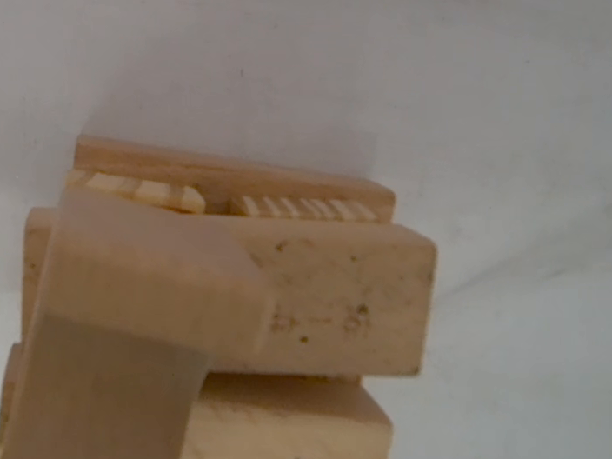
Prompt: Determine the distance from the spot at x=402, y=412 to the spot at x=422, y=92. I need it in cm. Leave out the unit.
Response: 8.2

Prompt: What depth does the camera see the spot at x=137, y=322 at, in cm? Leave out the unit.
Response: 7.3

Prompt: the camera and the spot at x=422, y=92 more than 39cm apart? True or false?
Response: false

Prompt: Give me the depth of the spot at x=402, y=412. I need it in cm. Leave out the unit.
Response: 18.2

